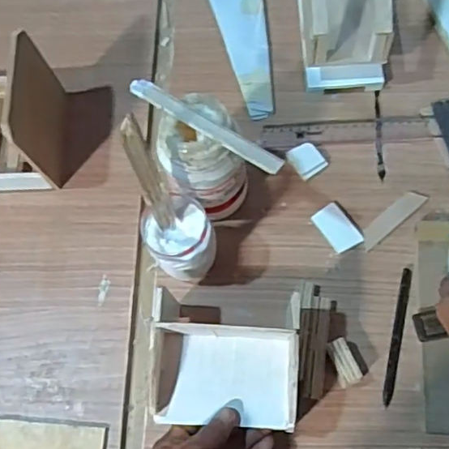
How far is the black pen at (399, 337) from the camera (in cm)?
55.7
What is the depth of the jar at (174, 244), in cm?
55.1
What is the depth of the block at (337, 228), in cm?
59.6
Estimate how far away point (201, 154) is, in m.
0.52
